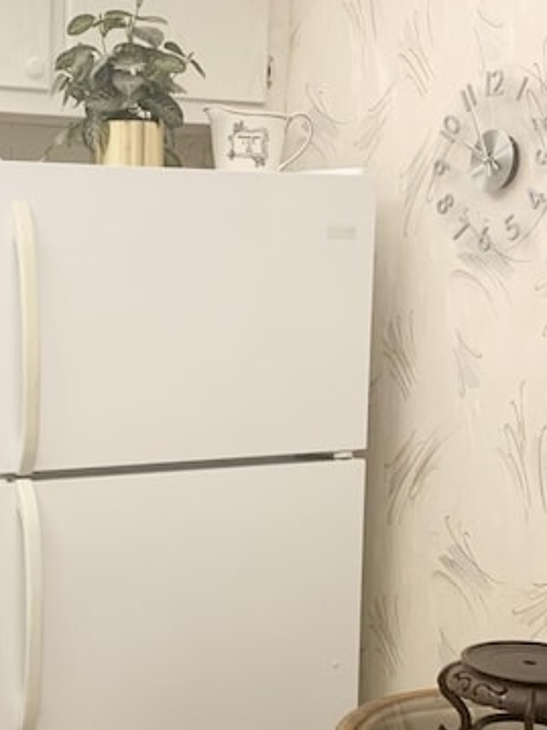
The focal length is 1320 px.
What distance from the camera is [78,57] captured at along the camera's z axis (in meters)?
2.51

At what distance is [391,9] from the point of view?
8.85 ft

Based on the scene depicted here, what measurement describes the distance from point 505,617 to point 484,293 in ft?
1.89

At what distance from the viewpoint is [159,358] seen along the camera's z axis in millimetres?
2281

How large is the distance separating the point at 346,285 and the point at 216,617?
0.65 meters

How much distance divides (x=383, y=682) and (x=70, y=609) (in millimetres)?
800

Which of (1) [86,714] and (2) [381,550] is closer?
(1) [86,714]

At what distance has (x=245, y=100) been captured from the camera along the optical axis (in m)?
2.95

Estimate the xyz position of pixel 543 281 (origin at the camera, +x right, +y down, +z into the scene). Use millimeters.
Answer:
(446, -133, 2304)

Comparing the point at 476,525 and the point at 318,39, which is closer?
the point at 476,525

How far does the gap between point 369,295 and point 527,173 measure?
1.17 feet

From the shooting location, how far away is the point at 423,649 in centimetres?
260

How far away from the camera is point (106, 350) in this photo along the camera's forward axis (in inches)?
87.6

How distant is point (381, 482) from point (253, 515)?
16.0 inches

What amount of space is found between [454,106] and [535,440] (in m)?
0.64

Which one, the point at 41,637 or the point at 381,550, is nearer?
the point at 41,637

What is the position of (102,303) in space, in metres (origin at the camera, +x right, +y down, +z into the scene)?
(-0.28, -0.10, 2.21)

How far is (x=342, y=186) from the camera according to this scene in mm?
2461

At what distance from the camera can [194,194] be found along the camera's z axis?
90.3 inches

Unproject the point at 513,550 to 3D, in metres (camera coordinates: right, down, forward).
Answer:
(0.42, 0.33, 2.36)

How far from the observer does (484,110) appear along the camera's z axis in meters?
2.43
